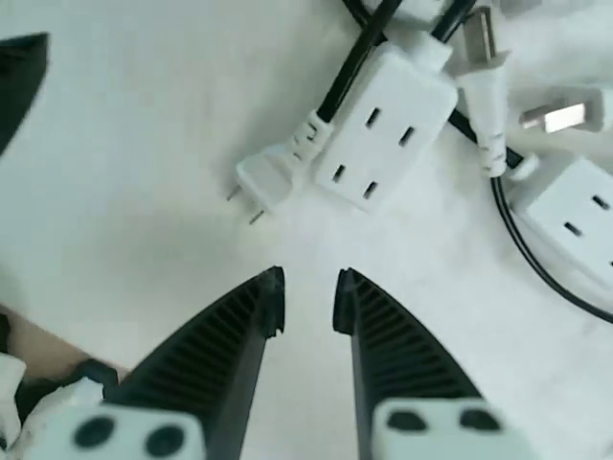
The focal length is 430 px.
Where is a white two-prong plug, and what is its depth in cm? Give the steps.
Pixel: (269, 176)
Endpoints: (267, 148), (301, 185)
Size in pixels = √((301 − 267)² + (185 − 148)²) = 50 px
Actual size ≈ 1.9 cm
Depth = focal length × actual size ÷ size in pixels = 430 × 1.9 ÷ 50 = 16.3 cm
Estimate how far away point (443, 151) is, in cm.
15.8
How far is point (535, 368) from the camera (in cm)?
19.1
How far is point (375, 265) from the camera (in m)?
0.176
